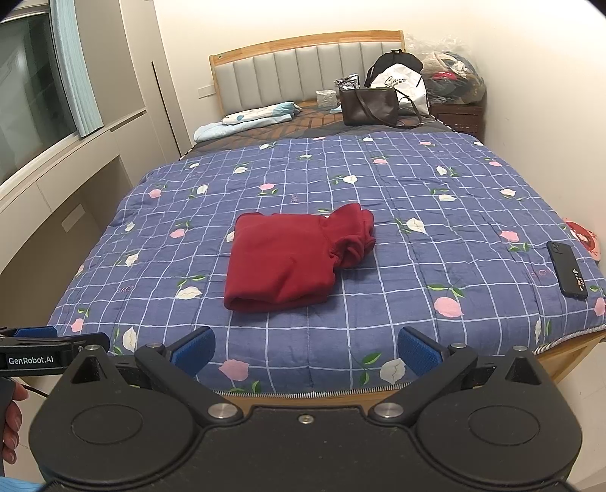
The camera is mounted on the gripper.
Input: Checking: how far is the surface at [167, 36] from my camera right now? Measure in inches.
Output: Roughly 66.3 in from the viewpoint.
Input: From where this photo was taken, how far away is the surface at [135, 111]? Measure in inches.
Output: Around 62.4 in.
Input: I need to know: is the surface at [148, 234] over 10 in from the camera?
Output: yes
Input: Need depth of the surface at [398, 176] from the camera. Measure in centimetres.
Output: The depth is 81.2 cm.
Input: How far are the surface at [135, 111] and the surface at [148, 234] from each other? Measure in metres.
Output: Estimated: 1.487 m.
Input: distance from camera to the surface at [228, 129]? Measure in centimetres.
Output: The surface at [228, 129] sits about 159.6 cm away.
